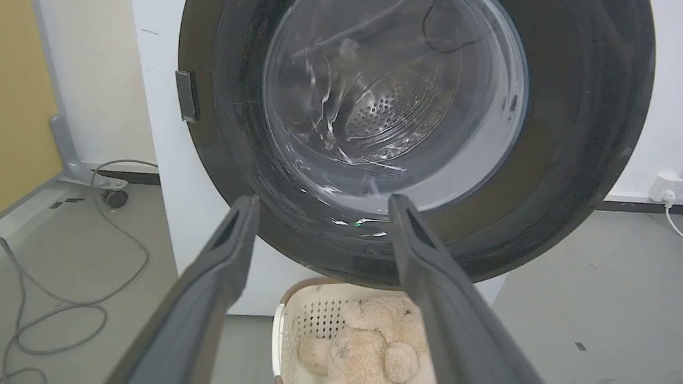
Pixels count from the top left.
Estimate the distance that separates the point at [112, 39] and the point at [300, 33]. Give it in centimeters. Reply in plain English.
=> Going straight from the point at [112, 39] to the point at [300, 33] covers 75.8 cm.
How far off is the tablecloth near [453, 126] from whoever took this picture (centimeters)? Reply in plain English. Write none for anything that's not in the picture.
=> none
